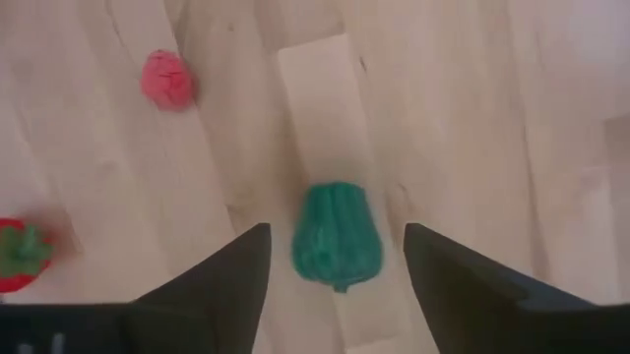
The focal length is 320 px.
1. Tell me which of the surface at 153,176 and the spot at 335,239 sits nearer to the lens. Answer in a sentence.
Comparing the surface at 153,176 with the spot at 335,239, the nearer to the camera is the spot at 335,239.
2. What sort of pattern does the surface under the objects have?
It has a pale wood-grain look, with planks or strips running side by side.
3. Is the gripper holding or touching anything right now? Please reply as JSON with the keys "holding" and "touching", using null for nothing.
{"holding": null, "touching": null}
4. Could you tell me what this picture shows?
A dark two-fingered gripper is open over a pale wooden surface, with a green pepper-shaped object between its fingers, a small reddish-pink object further off, and a red and green object at the left edge.
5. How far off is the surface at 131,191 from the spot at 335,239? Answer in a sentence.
The spot at 335,239 and the surface at 131,191 sit about 12.4 cm from each other.
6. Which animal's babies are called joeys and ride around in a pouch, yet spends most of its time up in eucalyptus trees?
That would be the koala.
